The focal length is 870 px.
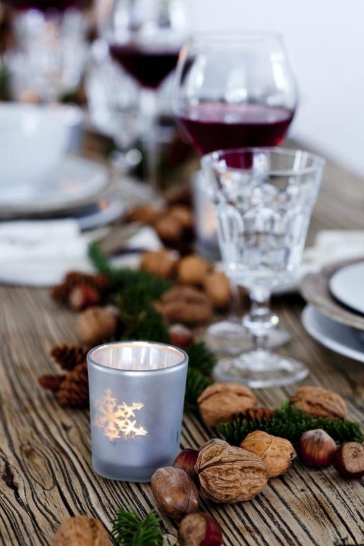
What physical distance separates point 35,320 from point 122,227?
350 millimetres

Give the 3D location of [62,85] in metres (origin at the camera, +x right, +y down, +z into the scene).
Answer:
(-0.32, -0.50, 2.32)

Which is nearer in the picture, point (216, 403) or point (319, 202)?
point (216, 403)

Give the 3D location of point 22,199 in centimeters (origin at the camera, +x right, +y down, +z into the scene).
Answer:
(-24, -11, 131)

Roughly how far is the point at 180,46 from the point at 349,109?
2.11 ft

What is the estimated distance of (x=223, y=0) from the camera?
286 centimetres

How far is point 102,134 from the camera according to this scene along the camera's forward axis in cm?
216

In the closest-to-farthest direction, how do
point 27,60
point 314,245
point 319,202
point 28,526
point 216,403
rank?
point 28,526 → point 216,403 → point 314,245 → point 319,202 → point 27,60

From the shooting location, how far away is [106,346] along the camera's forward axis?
66 cm

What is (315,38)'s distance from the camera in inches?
87.1

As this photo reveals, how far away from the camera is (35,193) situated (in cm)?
135

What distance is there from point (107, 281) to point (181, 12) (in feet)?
2.48

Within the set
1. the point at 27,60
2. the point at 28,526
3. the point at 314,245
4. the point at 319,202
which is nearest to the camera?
the point at 28,526

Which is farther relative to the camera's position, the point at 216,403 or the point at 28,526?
the point at 216,403

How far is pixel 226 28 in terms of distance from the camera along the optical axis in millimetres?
2871

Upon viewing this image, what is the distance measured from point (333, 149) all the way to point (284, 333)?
137 centimetres

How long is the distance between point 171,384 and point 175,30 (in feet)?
3.76

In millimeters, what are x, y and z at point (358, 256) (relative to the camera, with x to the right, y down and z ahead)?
(206, -19, 1012)

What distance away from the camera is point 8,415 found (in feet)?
2.52

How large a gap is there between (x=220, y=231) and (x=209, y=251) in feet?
1.28

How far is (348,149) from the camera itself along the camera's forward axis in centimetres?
215

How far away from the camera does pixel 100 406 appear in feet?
2.06
